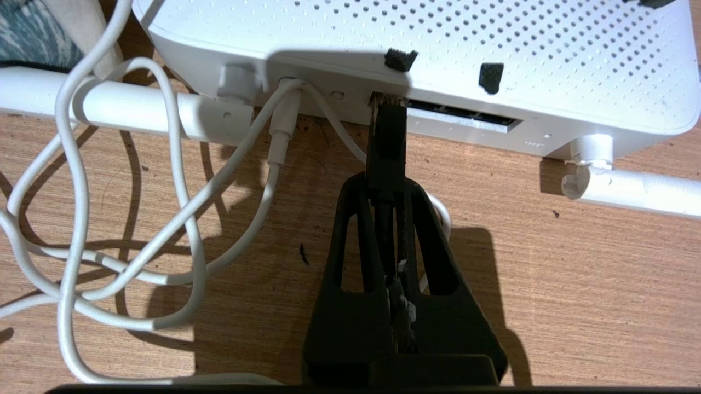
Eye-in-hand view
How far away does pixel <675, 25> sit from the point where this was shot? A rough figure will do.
That's 13 cm.
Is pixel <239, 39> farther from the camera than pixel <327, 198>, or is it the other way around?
The more distant is pixel <327, 198>.
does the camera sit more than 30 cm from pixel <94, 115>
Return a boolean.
False
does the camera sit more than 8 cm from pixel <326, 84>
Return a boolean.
True
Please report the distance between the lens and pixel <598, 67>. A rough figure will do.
About 13 cm from the camera.
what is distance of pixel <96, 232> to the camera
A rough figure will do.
Estimated at 13 cm.
